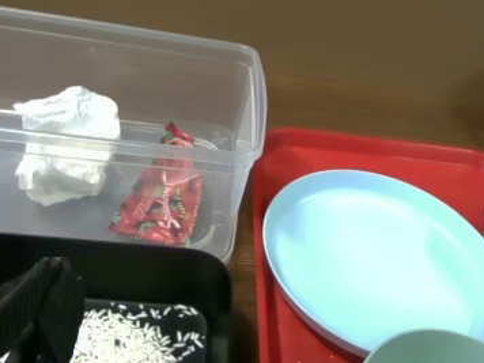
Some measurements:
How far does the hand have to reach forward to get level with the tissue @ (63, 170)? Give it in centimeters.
20.0 centimeters
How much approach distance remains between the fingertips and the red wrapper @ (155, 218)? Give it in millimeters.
186 millimeters
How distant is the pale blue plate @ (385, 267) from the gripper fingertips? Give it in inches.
10.5 inches
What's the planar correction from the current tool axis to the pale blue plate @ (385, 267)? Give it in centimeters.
7.0 centimeters to the right / 17.7 centimeters down
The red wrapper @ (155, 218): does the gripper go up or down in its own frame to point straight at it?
Down
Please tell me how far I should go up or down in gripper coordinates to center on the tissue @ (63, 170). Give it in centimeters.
9.8 centimeters down
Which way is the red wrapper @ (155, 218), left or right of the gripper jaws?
Left
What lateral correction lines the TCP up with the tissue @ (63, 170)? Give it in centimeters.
16.8 centimeters to the left
